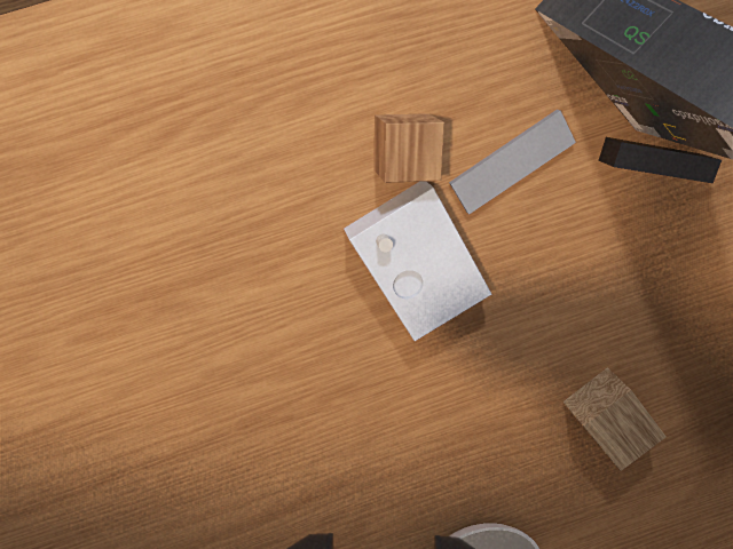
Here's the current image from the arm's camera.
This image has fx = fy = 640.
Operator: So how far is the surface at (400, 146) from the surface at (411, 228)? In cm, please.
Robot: 5.8
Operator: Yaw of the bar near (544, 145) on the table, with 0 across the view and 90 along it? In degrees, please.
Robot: 33
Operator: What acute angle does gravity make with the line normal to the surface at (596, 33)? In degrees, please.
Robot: 56
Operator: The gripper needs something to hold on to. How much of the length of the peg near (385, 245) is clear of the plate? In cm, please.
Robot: 0.9
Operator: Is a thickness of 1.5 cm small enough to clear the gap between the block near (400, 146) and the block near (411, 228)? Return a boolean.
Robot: false
